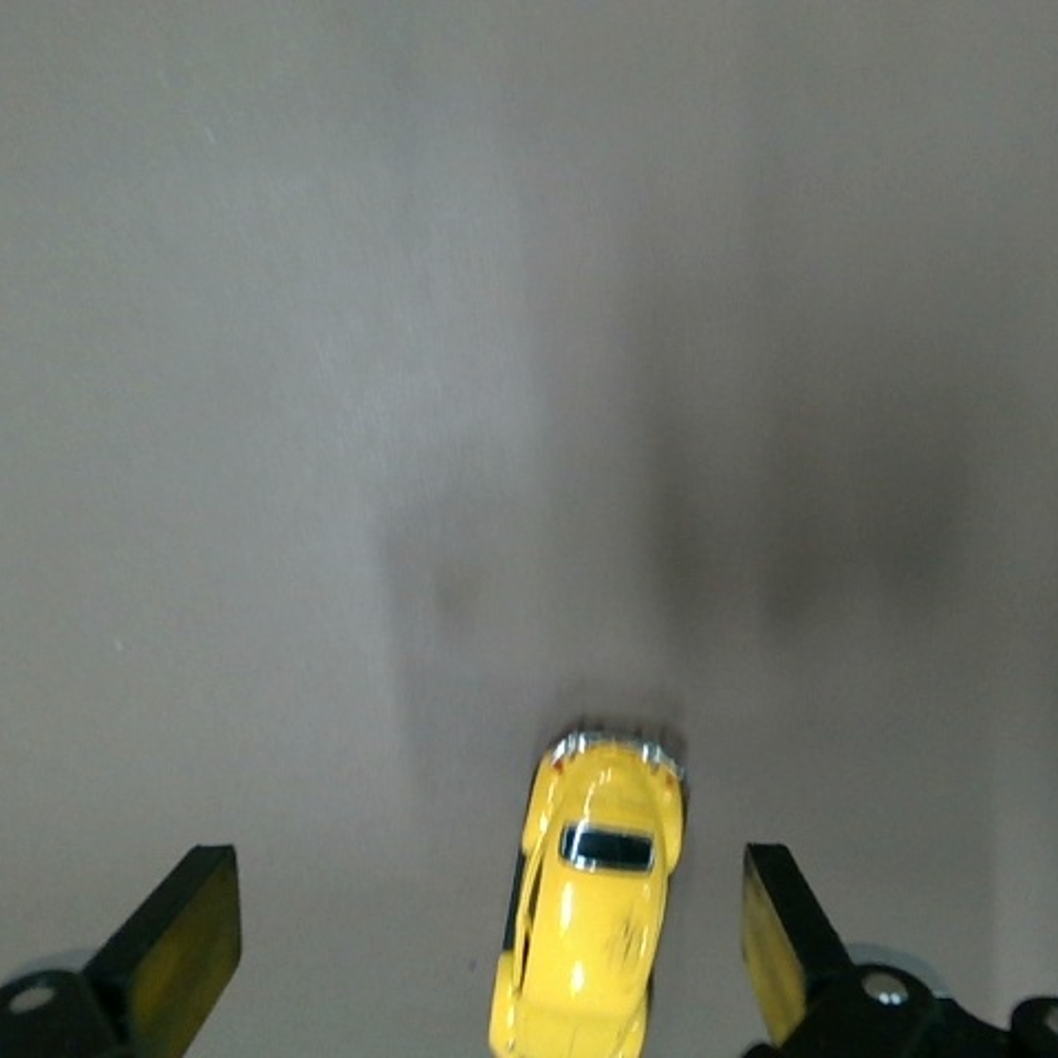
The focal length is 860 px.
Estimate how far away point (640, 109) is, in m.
0.225
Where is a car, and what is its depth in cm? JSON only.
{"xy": [607, 814], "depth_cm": 23.6}
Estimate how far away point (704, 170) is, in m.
0.227
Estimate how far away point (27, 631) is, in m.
0.253
